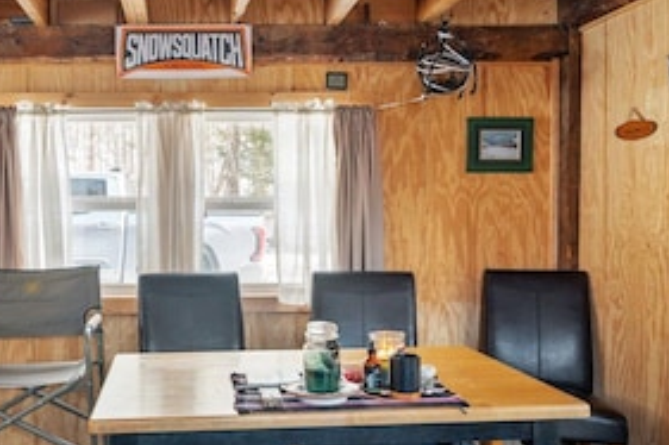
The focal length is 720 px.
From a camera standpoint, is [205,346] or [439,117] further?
[439,117]

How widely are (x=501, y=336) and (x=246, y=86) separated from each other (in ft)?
5.32

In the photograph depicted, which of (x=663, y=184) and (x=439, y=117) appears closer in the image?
(x=663, y=184)

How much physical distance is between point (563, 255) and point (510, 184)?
41 centimetres

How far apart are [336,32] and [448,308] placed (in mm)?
1430

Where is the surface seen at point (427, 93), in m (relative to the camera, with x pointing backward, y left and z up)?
(-3.48, -0.42, 0.61)

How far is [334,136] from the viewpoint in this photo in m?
3.40

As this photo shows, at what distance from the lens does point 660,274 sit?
3.04 meters

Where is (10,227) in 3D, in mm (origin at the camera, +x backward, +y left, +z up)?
(-3148, 1491, -22)

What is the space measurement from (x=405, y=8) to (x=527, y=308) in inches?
60.6

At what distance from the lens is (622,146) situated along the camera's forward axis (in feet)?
10.7

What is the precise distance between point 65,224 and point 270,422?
72.3 inches

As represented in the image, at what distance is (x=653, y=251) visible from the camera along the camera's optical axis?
3.07 meters

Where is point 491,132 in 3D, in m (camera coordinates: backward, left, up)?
(-3.63, -0.73, 0.44)

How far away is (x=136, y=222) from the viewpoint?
3.34 m

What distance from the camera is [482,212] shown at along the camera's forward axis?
3.65 m

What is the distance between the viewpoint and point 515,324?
3.33 meters

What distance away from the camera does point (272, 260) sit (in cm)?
352

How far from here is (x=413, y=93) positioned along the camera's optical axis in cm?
356

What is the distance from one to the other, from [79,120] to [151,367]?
1498 mm
